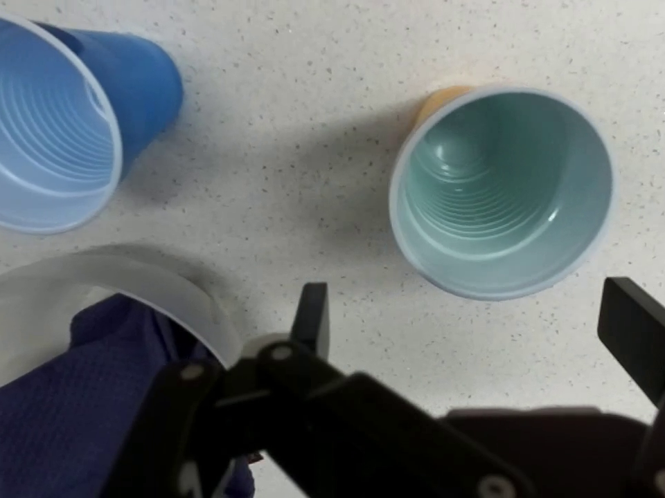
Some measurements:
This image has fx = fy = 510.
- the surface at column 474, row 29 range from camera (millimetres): 291
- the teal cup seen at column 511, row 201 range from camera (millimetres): 277
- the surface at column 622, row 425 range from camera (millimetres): 89
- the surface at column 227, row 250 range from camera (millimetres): 367
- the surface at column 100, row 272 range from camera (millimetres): 307
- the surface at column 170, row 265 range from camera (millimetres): 377
